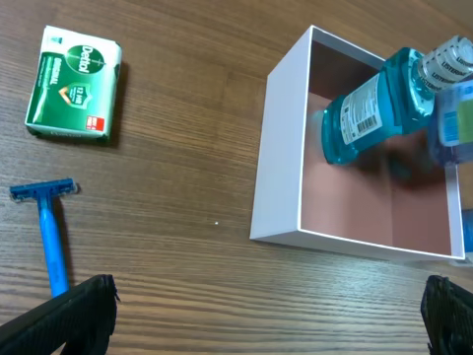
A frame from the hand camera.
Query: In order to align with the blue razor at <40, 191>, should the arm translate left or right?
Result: left
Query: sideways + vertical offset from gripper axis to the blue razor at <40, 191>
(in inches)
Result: left: 6.7 in / down: 1.6 in
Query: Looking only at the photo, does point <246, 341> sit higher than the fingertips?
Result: no
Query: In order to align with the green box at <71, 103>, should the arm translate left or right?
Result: left
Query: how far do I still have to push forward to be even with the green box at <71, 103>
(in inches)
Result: 6.9 in
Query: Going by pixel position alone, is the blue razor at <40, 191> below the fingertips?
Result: no
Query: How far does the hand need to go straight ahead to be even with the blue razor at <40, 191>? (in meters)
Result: 0.136 m
